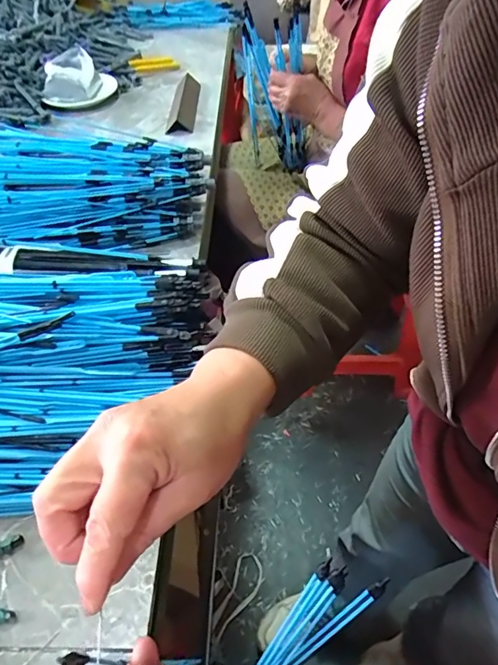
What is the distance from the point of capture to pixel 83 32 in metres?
1.087

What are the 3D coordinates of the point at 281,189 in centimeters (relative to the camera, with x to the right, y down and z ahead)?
(7.0, -31.1, 99.5)

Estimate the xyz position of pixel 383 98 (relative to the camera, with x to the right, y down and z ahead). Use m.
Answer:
(0.074, -0.128, 0.250)

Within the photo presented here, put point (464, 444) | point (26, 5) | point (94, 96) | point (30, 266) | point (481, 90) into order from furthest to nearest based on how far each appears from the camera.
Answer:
1. point (26, 5)
2. point (94, 96)
3. point (30, 266)
4. point (464, 444)
5. point (481, 90)

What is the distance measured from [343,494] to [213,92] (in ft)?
3.353

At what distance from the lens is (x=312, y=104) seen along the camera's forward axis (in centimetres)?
84.9

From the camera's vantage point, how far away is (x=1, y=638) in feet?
1.064

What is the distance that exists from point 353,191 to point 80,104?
2.639 feet

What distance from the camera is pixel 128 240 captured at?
0.603m

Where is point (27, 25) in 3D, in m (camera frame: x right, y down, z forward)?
(-0.459, -0.635, 0.945)

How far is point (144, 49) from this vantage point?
45.21 inches

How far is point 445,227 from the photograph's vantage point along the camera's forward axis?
0.201m

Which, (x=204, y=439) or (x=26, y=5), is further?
(x=26, y=5)

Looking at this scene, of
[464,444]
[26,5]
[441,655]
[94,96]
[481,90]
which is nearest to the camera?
[481,90]

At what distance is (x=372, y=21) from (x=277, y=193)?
35.8cm

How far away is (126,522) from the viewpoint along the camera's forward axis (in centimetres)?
19.6

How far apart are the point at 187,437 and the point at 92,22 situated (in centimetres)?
132.6

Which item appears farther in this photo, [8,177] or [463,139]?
[8,177]

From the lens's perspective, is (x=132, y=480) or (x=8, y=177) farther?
(x=8, y=177)

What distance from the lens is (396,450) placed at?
1.995 feet

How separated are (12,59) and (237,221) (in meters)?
0.546

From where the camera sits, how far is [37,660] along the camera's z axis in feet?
1.029

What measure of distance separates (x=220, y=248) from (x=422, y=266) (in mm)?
882
